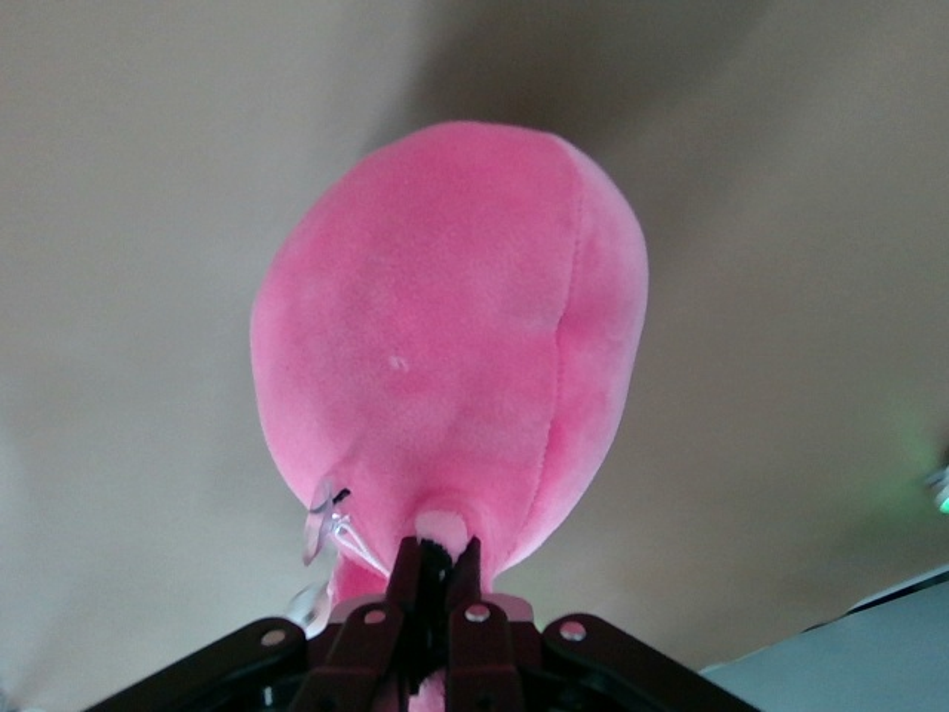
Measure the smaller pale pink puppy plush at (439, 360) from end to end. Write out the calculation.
True size ≈ 13.3 cm
Edges: (335, 492), (596, 164)
Size in pixels = √((596 - 335)² + (492 - 164)²) = 419 px
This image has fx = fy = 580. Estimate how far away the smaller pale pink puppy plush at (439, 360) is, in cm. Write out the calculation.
Distance = focal length × true size / size in pixels = 580 × 13.3 / 419 = 18.4 cm
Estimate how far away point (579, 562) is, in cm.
74.1
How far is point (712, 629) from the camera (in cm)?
90.0
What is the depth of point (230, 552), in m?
0.750
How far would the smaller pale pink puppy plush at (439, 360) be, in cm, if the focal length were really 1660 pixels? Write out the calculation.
Distance = focal length × true size / size in pixels = 1660 × 13.3 / 419 = 52.7 cm
